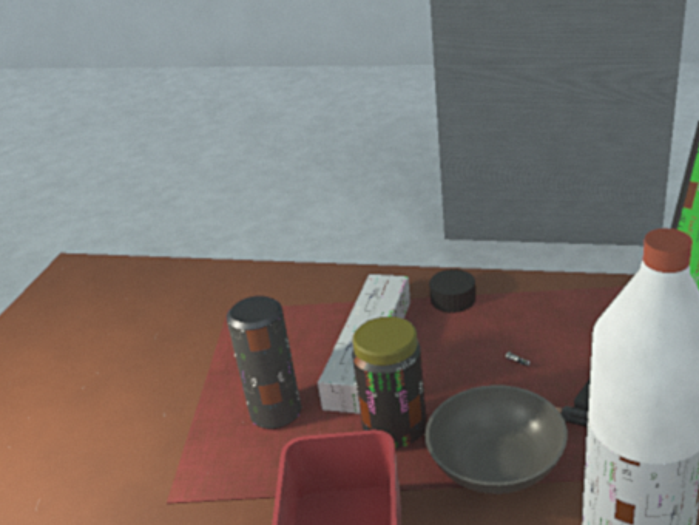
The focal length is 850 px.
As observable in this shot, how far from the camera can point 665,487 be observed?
58.6 cm

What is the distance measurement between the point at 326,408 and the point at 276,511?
207 millimetres

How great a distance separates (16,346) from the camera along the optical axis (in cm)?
106.0

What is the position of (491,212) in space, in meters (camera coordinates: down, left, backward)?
(-0.167, -0.471, -2.813)

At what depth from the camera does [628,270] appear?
263.4cm

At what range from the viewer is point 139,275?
1.166 metres

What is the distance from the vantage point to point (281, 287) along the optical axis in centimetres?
110.2

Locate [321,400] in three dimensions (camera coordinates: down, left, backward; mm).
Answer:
(143, 28, -887)

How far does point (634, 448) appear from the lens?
57.3cm

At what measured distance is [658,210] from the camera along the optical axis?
2661mm

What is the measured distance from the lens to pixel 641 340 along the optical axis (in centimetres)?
53.8

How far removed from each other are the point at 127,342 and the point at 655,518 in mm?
659
